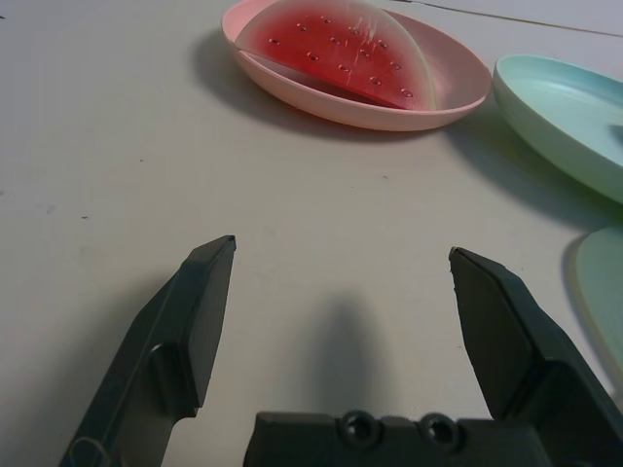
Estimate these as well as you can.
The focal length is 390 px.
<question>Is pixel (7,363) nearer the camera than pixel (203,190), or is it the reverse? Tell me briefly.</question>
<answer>The nearer to the camera, of pixel (7,363) and pixel (203,190), is pixel (7,363).</answer>
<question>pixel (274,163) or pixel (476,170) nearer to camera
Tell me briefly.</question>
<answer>Comparing pixel (274,163) with pixel (476,170), the nearer to the camera is pixel (274,163).</answer>
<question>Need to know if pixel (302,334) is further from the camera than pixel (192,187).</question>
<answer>no</answer>
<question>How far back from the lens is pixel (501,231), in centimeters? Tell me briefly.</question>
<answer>The range from the camera to pixel (501,231) is 20.7 centimeters.</answer>
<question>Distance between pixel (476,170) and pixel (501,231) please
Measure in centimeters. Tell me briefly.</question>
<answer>distance from pixel (476,170) to pixel (501,231) is roughly 5.0 centimeters</answer>
